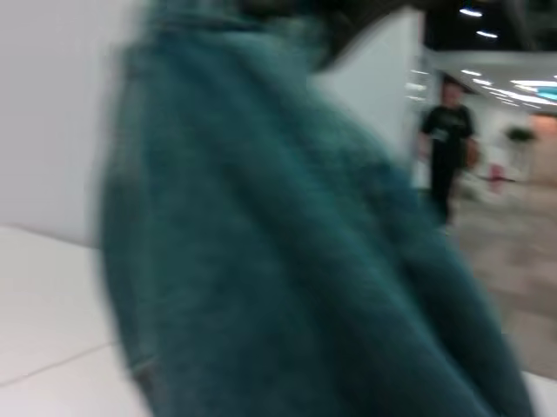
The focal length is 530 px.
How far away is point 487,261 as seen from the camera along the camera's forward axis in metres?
3.25

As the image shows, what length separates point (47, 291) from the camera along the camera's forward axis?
2.120 feet

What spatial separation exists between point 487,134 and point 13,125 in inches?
155.28

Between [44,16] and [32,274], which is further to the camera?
[44,16]

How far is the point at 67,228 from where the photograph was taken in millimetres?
890

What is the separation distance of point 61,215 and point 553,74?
410.6 centimetres

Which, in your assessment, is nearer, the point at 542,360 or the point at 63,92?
the point at 63,92

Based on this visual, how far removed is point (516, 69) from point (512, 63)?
0.05 m

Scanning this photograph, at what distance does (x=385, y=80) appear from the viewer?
63.6 centimetres

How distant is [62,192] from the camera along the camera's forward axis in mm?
882

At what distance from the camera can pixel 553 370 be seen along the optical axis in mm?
1825

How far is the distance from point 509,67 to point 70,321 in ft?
13.88

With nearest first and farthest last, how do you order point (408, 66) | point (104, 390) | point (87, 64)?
point (104, 390), point (408, 66), point (87, 64)

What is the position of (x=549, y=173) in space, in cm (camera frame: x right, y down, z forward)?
(211.2, -28.9, 408.6)

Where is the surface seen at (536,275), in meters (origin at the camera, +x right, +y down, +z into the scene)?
(1.481, 0.365, 3.008)

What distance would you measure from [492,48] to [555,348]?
280.0 cm

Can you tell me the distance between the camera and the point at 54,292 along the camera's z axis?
2.115 feet

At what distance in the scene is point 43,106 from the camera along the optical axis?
0.87 m

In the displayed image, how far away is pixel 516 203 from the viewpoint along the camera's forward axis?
163.61 inches

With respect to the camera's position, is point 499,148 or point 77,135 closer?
point 77,135

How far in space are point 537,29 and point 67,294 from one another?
428.5 cm

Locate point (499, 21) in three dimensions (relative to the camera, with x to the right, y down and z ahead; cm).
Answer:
(172.3, -144.4, 406.0)

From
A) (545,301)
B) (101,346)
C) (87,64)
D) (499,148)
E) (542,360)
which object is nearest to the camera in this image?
(101,346)
